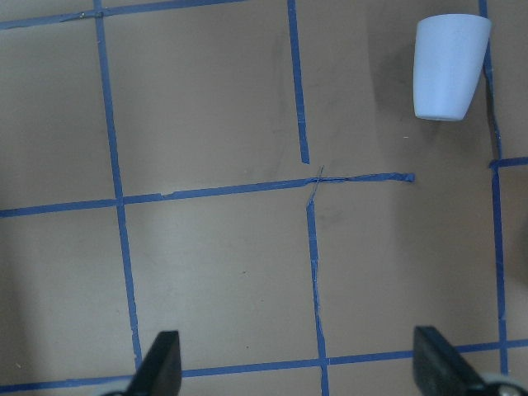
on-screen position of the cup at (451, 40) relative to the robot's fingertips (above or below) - Above.
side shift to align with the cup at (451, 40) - Right by 19.0cm.
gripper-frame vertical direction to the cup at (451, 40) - Up.
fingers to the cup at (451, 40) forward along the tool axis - 28.2cm.
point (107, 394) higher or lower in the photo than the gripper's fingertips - Lower.
